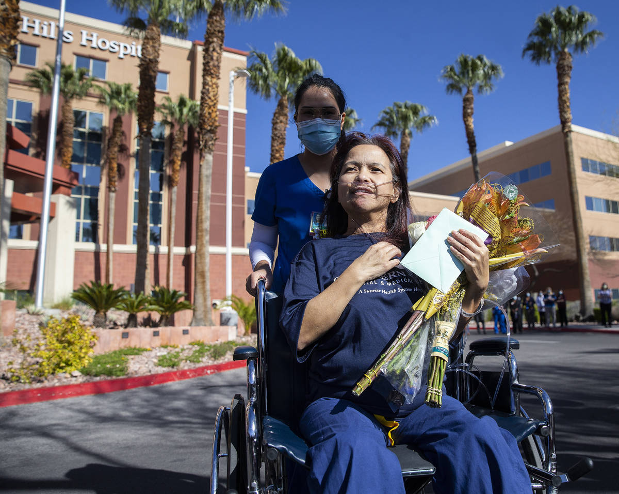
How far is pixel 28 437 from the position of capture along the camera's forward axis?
4508 millimetres

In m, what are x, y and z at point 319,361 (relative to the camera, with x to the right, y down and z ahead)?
(0.04, 0.43, 1.83)

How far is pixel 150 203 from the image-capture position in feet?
95.1

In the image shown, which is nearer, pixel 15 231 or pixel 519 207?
pixel 519 207

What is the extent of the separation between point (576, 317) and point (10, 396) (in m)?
24.9

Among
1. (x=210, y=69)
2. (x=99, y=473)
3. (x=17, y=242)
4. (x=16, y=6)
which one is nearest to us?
(x=99, y=473)

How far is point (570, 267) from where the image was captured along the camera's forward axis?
35.5 m

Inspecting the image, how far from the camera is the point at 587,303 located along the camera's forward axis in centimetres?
2288

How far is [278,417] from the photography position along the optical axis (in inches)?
81.4

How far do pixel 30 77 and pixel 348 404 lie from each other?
29703 mm

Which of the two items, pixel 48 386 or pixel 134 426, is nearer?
pixel 134 426

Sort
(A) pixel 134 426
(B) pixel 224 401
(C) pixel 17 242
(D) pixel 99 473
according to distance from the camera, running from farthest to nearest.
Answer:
(C) pixel 17 242 > (B) pixel 224 401 > (A) pixel 134 426 > (D) pixel 99 473

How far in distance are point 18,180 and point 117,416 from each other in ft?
51.6

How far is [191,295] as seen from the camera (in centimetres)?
2838

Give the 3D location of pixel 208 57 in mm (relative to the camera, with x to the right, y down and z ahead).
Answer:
(-3074, -5786, 14695)

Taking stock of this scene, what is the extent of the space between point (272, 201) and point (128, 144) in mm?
29221

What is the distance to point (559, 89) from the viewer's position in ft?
79.5

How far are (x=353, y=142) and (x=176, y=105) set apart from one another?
28387mm

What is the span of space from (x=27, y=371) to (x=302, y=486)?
6.71 metres

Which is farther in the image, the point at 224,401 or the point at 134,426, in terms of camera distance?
the point at 224,401

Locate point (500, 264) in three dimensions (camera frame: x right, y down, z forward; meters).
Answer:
(0.72, 0.07, 1.82)

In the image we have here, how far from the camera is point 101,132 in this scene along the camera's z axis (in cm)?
2861

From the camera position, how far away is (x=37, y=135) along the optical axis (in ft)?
88.3
